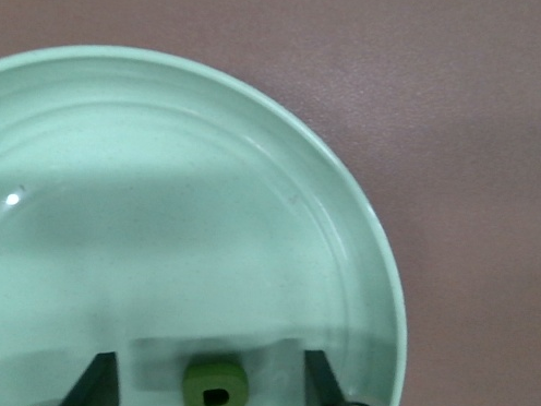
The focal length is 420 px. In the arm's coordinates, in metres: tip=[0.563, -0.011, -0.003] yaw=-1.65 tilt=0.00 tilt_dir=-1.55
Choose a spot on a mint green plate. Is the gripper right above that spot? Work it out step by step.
Mint green plate: pixel (91, 200)
Going straight down, the gripper lands at: (210, 367)
Gap right in the image ≈ -0.042 m
Gap up in the image ≈ 0.066 m
Image right, in the arm's axes = (cos(yaw), sin(yaw)) = (cos(-1.65), sin(-1.65)) = (-0.079, -0.997)
Image up, in the arm's axes = (-sin(yaw), cos(yaw)) = (0.997, -0.079)
Move = gap right · image right + gap up · image up = -0.042 · (-0.079, -0.997) + 0.066 · (0.997, -0.079) = (0.069, 0.037) m
Goal = tip + move = (0.563, -0.011) + (0.069, 0.037) = (0.632, 0.026) m
Distance to move = √(0.069² + 0.037²) = 0.078 m
Lined up (within 0.02 m)? 0.078 ≥ 0.02, so no
